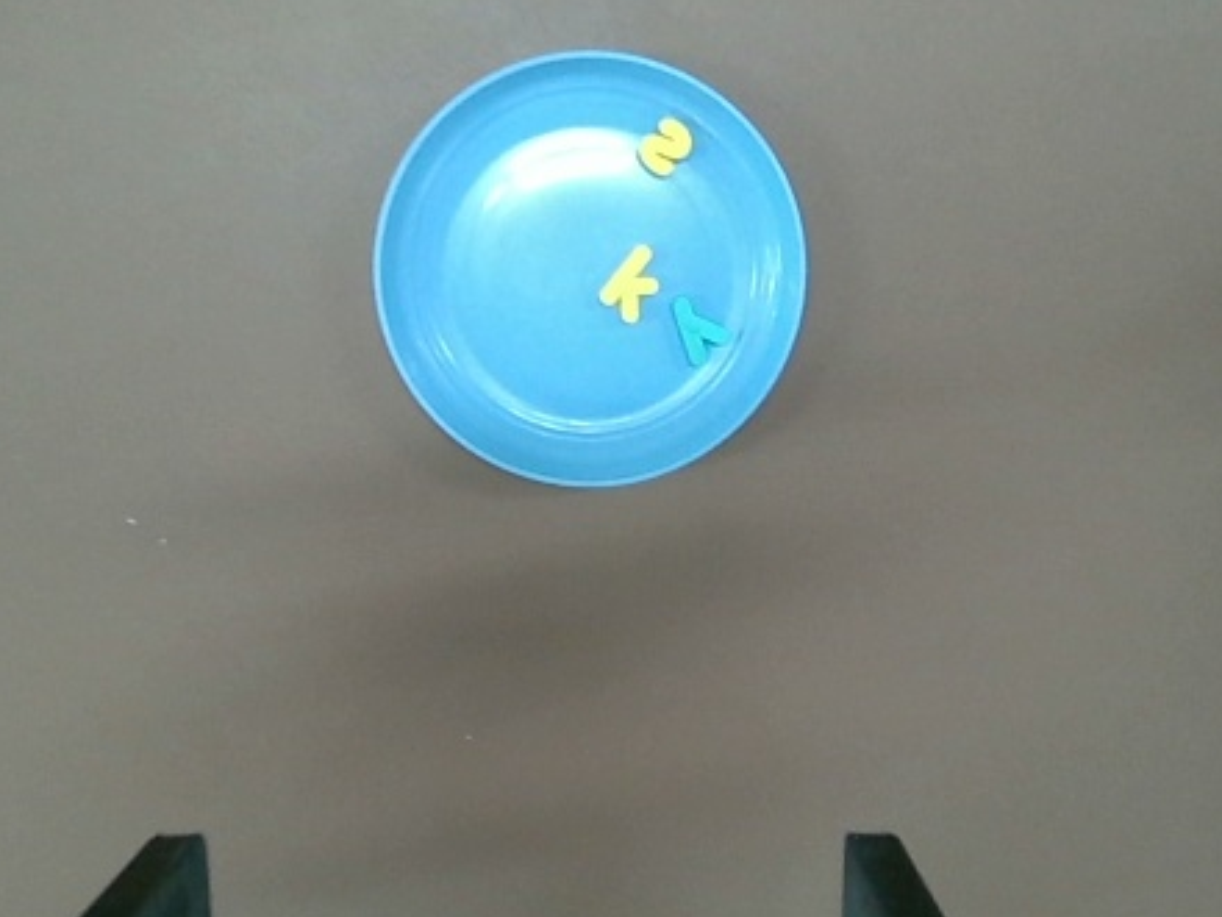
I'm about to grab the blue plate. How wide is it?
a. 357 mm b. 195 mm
b

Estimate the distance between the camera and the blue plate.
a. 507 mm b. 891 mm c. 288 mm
a

